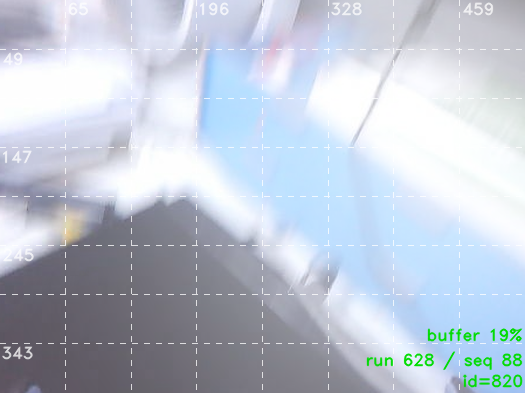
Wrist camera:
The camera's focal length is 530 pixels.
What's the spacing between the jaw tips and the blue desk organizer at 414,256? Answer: About 278 mm
